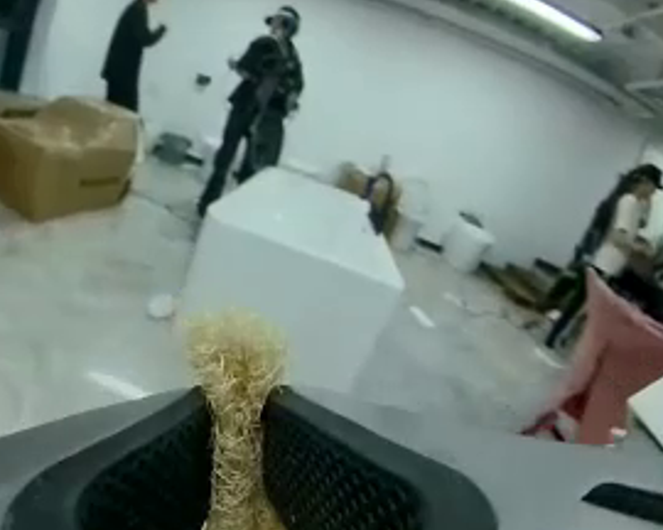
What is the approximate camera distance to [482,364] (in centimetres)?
233.8

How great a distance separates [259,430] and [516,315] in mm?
3812

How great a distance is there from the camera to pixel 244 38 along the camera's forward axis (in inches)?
145.96

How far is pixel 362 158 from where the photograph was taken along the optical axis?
166.05 inches

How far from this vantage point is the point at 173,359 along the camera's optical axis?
4.334 ft

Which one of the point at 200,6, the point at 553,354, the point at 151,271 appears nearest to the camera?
the point at 151,271

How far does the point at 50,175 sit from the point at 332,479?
2.160m

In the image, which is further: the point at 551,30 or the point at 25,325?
the point at 551,30

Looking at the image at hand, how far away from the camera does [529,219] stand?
14.704ft

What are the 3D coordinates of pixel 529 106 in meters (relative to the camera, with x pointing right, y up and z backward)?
(2.387, 1.748, -4.070)

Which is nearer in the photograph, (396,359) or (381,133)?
(396,359)

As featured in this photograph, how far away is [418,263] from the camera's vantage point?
3839 mm

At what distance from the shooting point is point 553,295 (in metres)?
3.675

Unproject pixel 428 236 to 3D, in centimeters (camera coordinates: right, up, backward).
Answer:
(115.5, 32.0, -452.2)

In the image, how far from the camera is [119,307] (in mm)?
1412

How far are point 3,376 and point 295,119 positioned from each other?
3847mm

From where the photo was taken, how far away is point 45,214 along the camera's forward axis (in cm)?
166.0

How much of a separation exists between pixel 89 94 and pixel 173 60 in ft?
3.615

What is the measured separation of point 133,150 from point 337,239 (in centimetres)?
155.3

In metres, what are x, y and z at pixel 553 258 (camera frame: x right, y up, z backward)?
(2.819, 0.016, -4.645)

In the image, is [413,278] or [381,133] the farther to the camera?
[381,133]

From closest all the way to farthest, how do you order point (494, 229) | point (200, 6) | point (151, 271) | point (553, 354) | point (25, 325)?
1. point (25, 325)
2. point (151, 271)
3. point (553, 354)
4. point (200, 6)
5. point (494, 229)

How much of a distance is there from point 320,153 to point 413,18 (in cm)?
189.1
